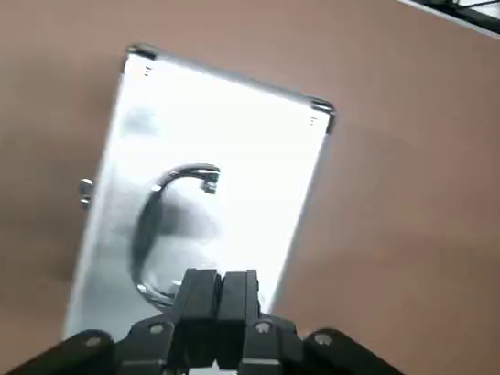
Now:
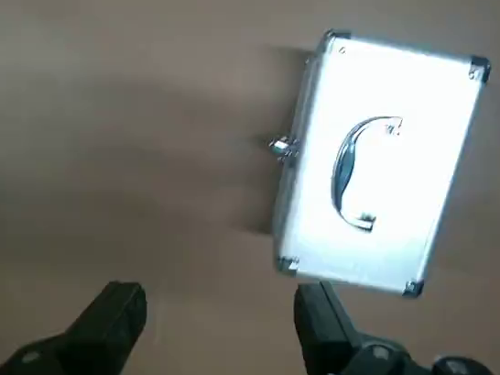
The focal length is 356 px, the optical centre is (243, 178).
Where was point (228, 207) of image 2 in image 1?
[36, 254]
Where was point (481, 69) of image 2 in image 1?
[324, 116]
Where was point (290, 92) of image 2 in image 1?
hidden
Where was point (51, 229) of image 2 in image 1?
out of view
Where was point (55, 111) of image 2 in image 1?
out of view
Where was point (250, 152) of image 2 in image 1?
[68, 186]
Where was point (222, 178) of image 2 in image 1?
[30, 216]
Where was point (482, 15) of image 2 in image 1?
[347, 52]
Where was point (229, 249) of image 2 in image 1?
[37, 308]
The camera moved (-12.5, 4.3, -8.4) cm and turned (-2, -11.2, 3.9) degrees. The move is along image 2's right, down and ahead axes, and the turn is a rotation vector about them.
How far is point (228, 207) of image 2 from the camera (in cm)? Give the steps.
Match in image 1: (36, 254)
Lens distortion: small
Corrected for the turn = (36, 254) rotated by (2, 11.2, -3.9) degrees = (126, 246)
Disparity in x = 126 - 228 = -102 px
Pixels from centre = 126 - 243 = -117 px
Depth = (focal length * move right - pixels from centre * move ahead) / disparity = (356 * (-12.5) - (-117) * (-8.4)) / (-102) = (-4450 - 982.8) / (-102) = -5432.8 / (-102) = 53.3 cm
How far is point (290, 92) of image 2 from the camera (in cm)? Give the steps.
Match in image 1: hidden, so can't triangulate
Depth by eye ≈ 49.0 cm
